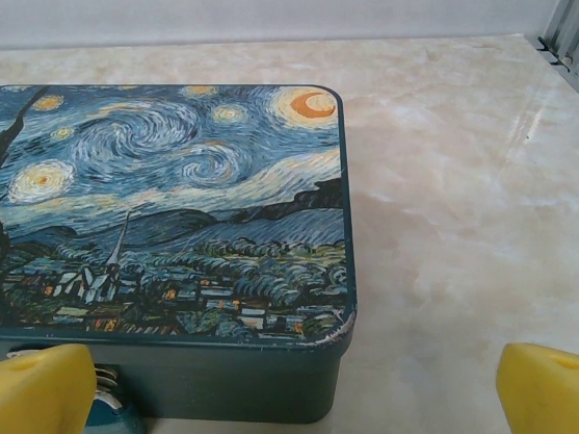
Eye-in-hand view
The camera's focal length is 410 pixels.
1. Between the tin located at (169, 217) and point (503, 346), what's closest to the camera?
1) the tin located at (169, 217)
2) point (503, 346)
1
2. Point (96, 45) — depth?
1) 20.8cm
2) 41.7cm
2
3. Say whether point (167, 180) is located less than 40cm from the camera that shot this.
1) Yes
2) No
1
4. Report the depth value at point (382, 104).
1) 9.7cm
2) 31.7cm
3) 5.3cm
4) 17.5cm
2
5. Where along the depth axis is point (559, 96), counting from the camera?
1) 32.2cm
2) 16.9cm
1
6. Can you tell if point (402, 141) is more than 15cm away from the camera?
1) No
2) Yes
2
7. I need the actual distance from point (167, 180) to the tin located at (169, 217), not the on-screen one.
1.8cm.
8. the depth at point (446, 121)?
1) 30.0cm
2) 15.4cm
1
